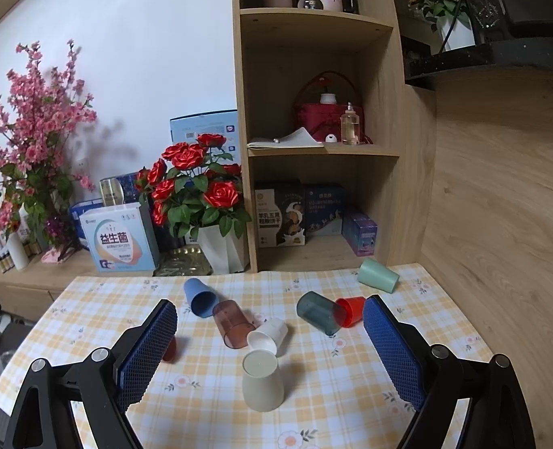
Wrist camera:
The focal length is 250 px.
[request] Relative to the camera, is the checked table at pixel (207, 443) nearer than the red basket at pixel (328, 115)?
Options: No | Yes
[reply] Yes
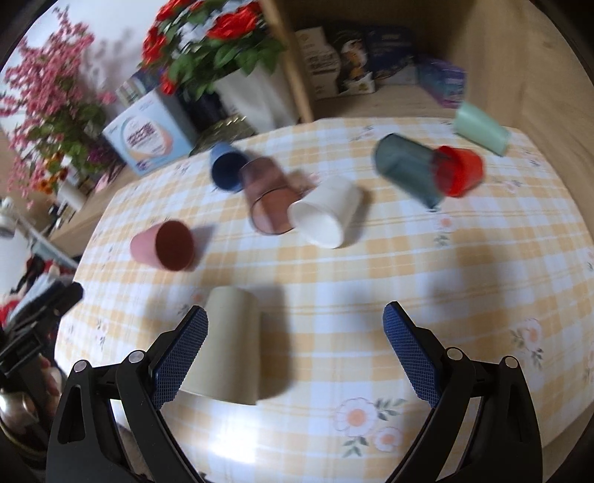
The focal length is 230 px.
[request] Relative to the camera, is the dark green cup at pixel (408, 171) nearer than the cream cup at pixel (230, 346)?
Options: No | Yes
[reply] No
